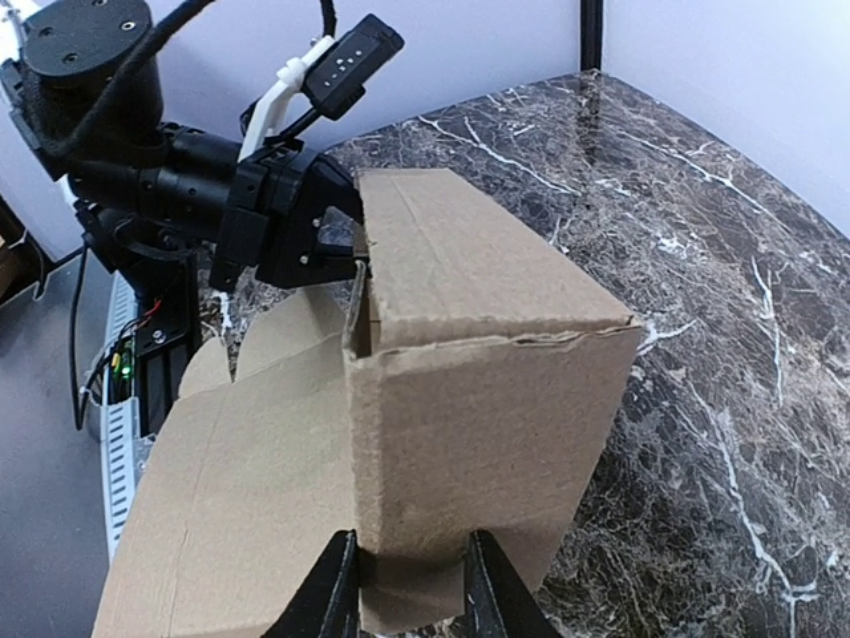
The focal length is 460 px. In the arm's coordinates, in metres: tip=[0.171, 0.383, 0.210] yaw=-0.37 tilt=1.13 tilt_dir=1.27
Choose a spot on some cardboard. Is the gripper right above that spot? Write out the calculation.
Cardboard: pixel (434, 419)
Where the gripper would land: (414, 551)
Gap right in the image: about 0.009 m
Gap up in the image: about 0.015 m
Image right, in the arm's axes = (cos(yaw), sin(yaw)) = (cos(-0.37), sin(-0.37)) = (0.932, -0.362)
Image up, in the arm's axes = (-sin(yaw), cos(yaw)) = (0.362, 0.932)
Move = gap right * image right + gap up * image up = 0.009 * (0.932, -0.362) + 0.015 * (0.362, 0.932) = (0.014, 0.011) m
Goal = tip + move = (0.171, 0.383) + (0.014, 0.011) = (0.185, 0.394) m
Length of the move = sqrt(0.014^2 + 0.011^2) = 0.018 m
Lined up (within 0.02 m)? 0.018 < 0.02, so yes
